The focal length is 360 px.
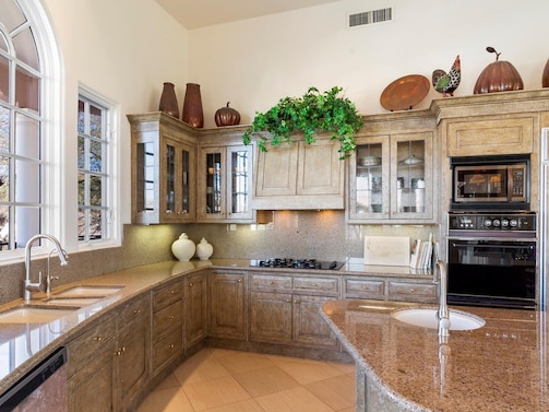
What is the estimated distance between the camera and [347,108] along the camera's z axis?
3.49m

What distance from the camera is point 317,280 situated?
138 inches

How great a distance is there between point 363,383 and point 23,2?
320cm

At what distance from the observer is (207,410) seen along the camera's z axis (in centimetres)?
260

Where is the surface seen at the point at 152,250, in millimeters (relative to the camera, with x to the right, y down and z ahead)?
(-1312, 481, 3801)

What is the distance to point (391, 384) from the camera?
1.08m

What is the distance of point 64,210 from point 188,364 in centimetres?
181

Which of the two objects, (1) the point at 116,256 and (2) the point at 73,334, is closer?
(2) the point at 73,334

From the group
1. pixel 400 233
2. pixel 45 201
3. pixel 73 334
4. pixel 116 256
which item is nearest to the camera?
pixel 73 334

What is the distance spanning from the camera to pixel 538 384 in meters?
1.09

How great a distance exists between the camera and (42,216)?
2.63 m

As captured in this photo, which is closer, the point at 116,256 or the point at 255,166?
the point at 116,256

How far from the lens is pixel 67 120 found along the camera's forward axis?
108 inches

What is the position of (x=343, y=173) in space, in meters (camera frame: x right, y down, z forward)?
(0.69, -0.33, 3.65)

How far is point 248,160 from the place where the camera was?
401 cm

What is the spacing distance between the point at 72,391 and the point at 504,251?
3.14 metres

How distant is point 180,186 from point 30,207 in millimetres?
1514

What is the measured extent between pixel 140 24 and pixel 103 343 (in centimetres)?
315

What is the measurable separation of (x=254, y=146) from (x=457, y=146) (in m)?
1.97

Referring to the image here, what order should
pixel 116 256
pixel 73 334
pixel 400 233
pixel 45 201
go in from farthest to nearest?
pixel 400 233
pixel 116 256
pixel 45 201
pixel 73 334

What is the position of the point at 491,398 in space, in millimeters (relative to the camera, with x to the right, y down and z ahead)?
(603, 535, 1003)

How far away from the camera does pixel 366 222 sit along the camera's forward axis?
3.65 m

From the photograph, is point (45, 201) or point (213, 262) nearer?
point (45, 201)
